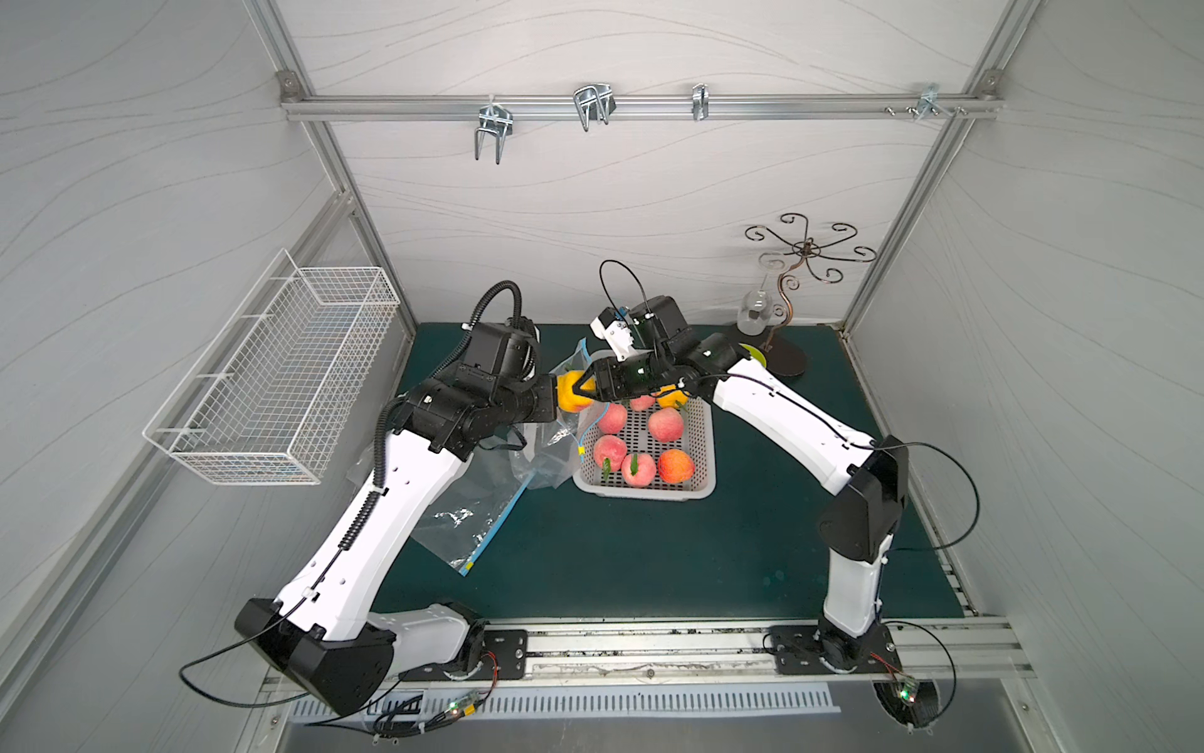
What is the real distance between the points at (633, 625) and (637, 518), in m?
0.189
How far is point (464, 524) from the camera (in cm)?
86.6
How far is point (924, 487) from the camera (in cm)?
99.4
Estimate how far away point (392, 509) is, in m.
0.420
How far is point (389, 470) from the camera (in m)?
0.434
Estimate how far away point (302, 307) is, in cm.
78.6
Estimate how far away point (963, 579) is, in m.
0.877
